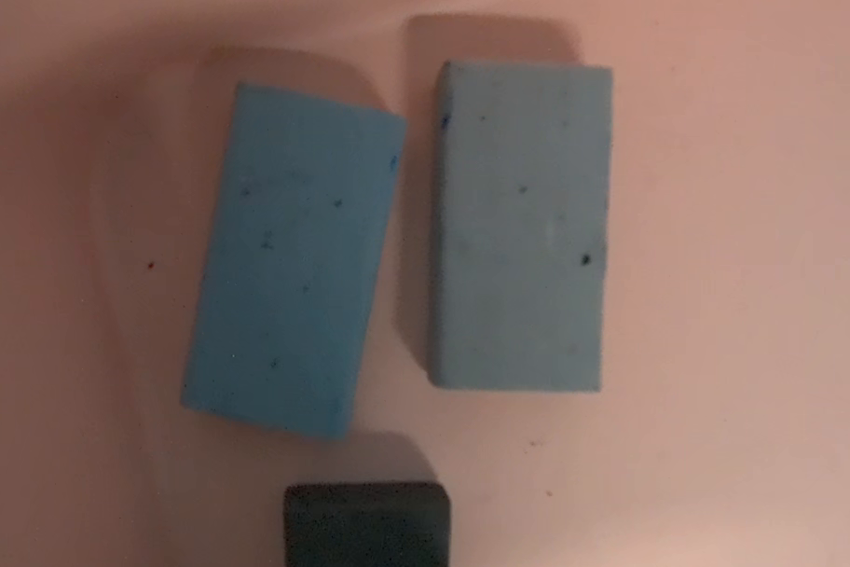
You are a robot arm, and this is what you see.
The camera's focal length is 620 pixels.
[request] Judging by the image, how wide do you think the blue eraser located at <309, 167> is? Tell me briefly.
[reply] The blue eraser located at <309, 167> has a width of 2.3cm.
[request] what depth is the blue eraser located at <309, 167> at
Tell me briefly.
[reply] In camera coordinates, the blue eraser located at <309, 167> has a depth of 8.5cm.
